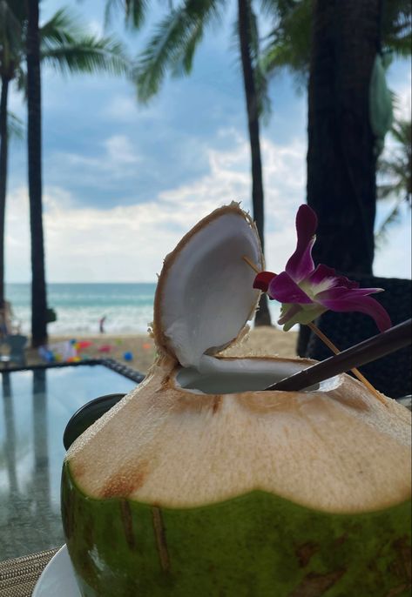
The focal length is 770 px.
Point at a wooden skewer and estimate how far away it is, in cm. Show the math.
Position in the image: (327, 342)
Edges: (244, 255), (385, 405)
Size in pixels = √((385 - 244)² + (405 - 255)²) = 206 px
True size ≈ 8.5 cm
Depth = focal length × true size / size in pixels = 770 × 8.5 / 206 = 31.8 cm
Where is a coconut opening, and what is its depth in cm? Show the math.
Position in the image: (242, 375)
Edges: (176, 375), (338, 377)
Size in pixels = √((338 - 176)² + (377 - 375)²) = 162 px
True size ≈ 7.9 cm
Depth = focal length × true size / size in pixels = 770 × 7.9 / 162 = 37.5 cm
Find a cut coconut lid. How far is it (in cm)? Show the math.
Position in the image: (207, 286)
Edges: (178, 359), (239, 206)
Size in pixels = √((239 - 178)² + (359 - 206)²) = 165 px
True size ≈ 7.5 cm
Depth = focal length × true size / size in pixels = 770 × 7.5 / 165 = 35.0 cm
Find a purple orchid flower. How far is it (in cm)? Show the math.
Position in the image: (314, 284)
Edges: (287, 264), (386, 329)
Size in pixels = √((386 - 287)² + (329 - 264)²) = 118 px
True size ≈ 4.7 cm
Depth = focal length × true size / size in pixels = 770 × 4.7 / 118 = 30.7 cm
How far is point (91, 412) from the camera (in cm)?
37.1
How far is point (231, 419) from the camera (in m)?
0.29
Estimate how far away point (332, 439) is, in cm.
28.6
